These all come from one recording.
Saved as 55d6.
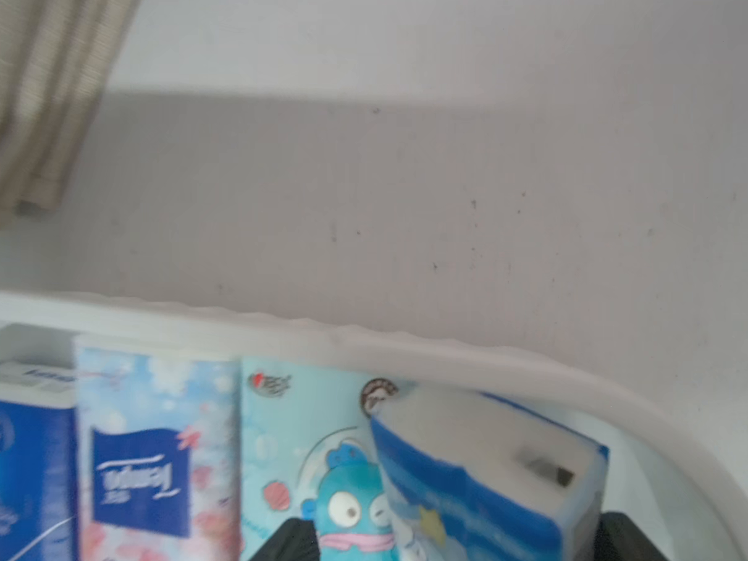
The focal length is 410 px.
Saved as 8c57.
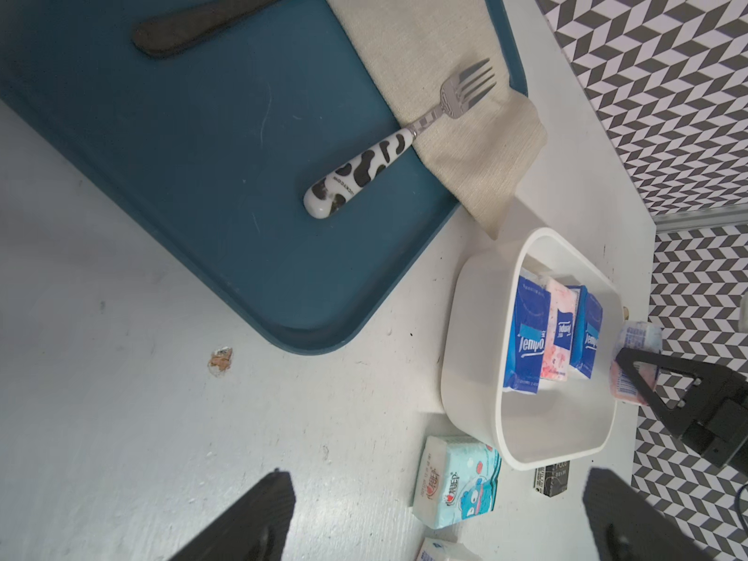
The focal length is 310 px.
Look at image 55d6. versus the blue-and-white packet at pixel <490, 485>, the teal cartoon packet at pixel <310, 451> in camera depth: farther
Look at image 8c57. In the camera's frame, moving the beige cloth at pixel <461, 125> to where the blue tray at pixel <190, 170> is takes 5.3 inches left, 2.8 inches down and 4.1 inches back.
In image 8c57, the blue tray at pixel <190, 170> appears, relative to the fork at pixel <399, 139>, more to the left.
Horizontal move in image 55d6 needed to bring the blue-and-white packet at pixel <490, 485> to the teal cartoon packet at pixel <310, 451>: left.
